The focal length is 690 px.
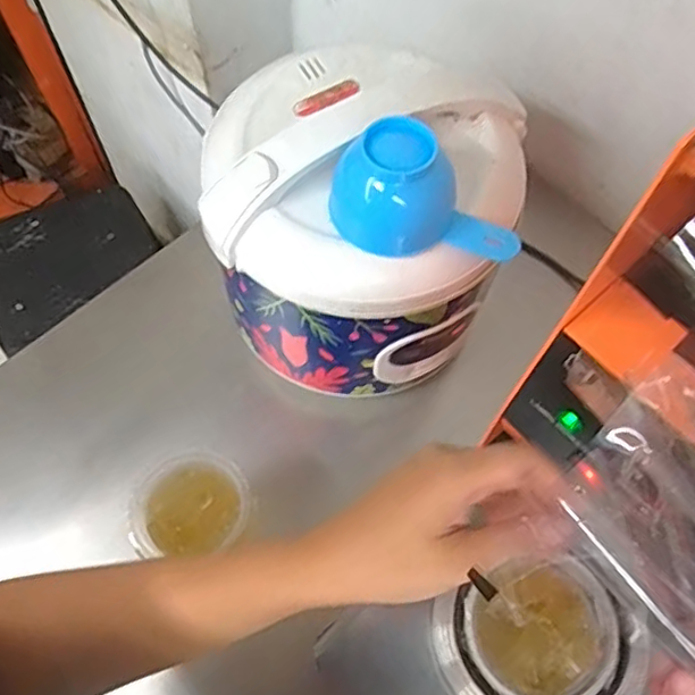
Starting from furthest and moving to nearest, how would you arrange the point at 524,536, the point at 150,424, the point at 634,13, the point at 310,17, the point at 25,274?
the point at 25,274 → the point at 310,17 → the point at 150,424 → the point at 634,13 → the point at 524,536

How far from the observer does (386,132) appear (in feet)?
1.459

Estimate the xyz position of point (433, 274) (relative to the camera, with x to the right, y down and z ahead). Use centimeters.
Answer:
(6.1, -5.2, 48.7)

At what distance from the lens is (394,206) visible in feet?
1.525

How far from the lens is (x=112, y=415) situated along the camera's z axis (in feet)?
2.236

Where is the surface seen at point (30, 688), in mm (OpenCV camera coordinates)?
(-163, 175, 353)

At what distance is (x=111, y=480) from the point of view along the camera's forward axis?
0.658 meters

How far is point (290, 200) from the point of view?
19.47 inches

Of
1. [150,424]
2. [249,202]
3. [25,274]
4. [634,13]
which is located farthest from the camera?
[25,274]

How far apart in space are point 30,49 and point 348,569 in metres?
1.440

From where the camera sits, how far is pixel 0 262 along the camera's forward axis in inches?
48.66

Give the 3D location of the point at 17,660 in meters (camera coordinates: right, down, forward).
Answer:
(-0.165, 0.157, 0.344)

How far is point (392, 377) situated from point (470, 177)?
19.1cm

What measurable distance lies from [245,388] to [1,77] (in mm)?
1235

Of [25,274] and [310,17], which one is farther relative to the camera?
[25,274]

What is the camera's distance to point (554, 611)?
442 millimetres

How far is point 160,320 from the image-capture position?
710mm

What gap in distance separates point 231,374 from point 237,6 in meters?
0.509

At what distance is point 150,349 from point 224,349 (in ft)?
0.257

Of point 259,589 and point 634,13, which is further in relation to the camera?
point 634,13

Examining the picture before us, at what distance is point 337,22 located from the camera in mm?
882

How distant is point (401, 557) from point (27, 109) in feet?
5.269

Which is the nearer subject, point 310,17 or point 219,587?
point 219,587
